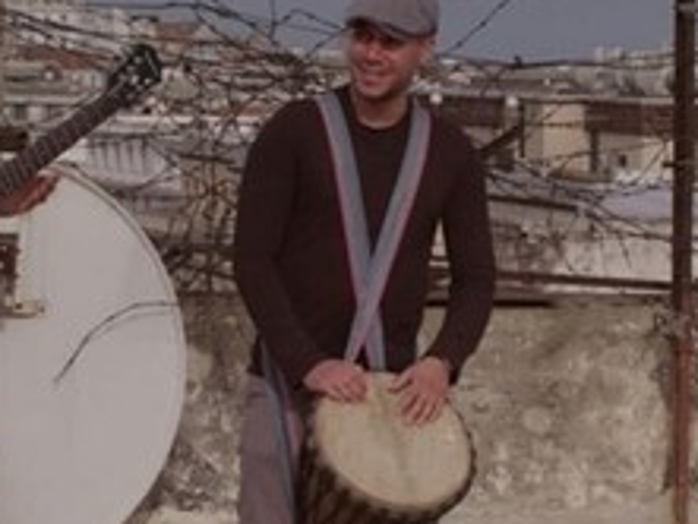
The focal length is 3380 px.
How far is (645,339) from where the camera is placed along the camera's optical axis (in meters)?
10.0

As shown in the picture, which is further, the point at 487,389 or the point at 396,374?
the point at 487,389

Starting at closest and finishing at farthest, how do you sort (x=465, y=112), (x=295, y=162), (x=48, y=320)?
1. (x=295, y=162)
2. (x=48, y=320)
3. (x=465, y=112)

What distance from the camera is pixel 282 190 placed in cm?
672

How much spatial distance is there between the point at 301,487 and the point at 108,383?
2646mm

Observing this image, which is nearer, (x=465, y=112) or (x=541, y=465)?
(x=541, y=465)

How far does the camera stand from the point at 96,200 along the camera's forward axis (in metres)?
9.33

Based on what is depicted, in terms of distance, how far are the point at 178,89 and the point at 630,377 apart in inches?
62.2

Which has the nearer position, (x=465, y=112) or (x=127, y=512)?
(x=127, y=512)

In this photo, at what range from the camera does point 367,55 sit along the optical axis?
263 inches

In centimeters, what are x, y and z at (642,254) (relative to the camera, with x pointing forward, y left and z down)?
(2813, -245, -7)

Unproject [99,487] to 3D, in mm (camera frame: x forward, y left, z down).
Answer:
(9255, 685, 620)

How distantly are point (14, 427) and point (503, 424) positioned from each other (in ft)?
4.99

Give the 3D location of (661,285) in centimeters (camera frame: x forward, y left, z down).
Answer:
(1050, -97, 7)

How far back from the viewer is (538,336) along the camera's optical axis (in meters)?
9.87

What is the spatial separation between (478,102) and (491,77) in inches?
47.4

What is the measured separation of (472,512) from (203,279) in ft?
3.42

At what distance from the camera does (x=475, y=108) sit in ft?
40.2

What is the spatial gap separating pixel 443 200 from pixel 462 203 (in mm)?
68

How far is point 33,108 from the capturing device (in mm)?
10806

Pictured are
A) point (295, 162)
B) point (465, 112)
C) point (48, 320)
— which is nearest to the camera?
point (295, 162)

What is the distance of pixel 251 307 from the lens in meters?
6.71

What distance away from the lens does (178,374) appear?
9.33 m
